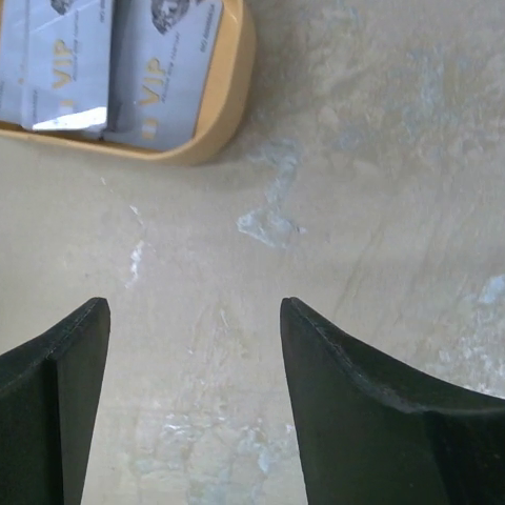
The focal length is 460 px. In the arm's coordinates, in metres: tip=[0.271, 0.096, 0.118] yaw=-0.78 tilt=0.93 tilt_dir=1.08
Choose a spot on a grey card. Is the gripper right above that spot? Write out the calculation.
Grey card: pixel (71, 23)
Going straight down, the gripper lands at: (264, 283)
Error right in the picture ≈ -0.102 m
Error up in the picture ≈ 0.143 m
Picture right, in the arm's axes = (cos(yaw), sin(yaw)) = (cos(-0.78), sin(-0.78)) = (0.711, -0.703)
Picture up, in the arm's axes = (-sin(yaw), cos(yaw)) = (0.703, 0.711)
Move = error right × picture right + error up × picture up = -0.102 × (0.711, -0.703) + 0.143 × (0.703, 0.711) = (0.028, 0.173) m
Goal = tip + move = (0.271, 0.096) + (0.028, 0.173) = (0.299, 0.269) m
Distance to move = √(0.028² + 0.173²) = 0.175 m
Lined up (within 0.02 m)? 0.175 ≥ 0.02, so no
